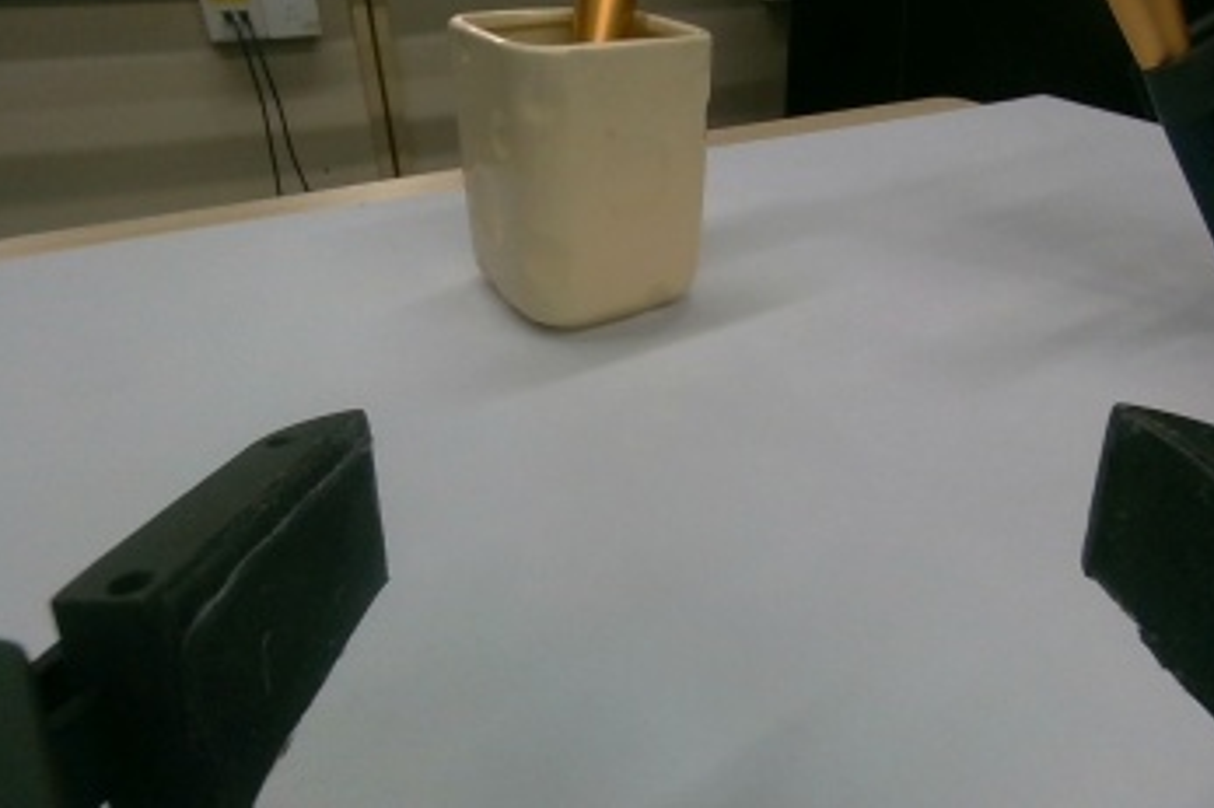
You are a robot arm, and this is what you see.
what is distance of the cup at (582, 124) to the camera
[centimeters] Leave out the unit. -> 26.0
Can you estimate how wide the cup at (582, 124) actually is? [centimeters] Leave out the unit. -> 9.4
